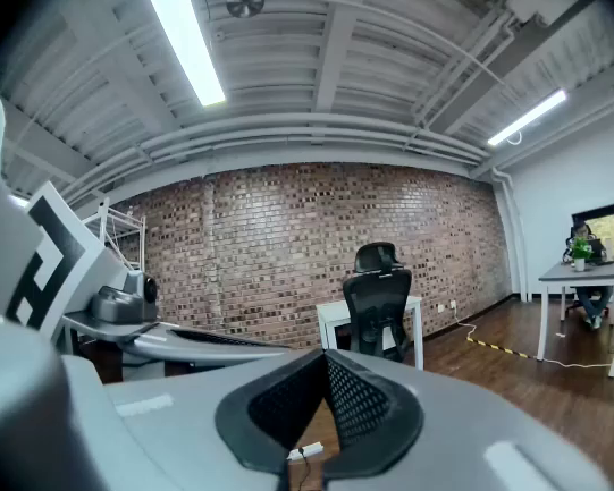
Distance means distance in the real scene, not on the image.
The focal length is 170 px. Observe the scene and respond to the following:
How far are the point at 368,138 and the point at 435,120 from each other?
1161 millimetres

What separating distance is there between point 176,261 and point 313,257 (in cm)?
149.6

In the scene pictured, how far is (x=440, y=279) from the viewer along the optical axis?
5.943ft

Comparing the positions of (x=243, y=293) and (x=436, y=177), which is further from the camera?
(x=436, y=177)

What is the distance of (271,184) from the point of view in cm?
188.3

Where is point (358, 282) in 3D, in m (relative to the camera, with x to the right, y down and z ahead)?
(0.307, 0.225, 0.983)

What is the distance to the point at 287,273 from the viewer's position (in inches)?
67.27

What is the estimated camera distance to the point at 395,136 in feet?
5.650

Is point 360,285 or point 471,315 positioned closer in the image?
point 360,285

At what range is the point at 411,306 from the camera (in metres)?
1.156

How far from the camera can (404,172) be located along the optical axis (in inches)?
81.49

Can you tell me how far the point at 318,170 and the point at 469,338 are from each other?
9.059ft

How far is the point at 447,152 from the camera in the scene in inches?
78.08

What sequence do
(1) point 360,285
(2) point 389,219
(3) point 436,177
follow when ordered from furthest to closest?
(3) point 436,177, (2) point 389,219, (1) point 360,285

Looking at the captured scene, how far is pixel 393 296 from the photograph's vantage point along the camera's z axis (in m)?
1.033

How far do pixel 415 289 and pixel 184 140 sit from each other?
124.57 inches

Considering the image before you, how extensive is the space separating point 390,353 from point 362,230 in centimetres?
128.3

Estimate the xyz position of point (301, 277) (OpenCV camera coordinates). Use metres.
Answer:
(-0.060, 0.321, 1.711)

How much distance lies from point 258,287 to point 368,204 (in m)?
1.529

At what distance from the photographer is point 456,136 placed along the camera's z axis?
6.341 feet

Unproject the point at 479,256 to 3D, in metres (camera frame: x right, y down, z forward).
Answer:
(2.701, 0.110, 1.931)

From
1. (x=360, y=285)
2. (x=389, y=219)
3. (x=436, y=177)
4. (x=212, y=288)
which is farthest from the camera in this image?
(x=436, y=177)

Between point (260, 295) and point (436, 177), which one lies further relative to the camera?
point (436, 177)
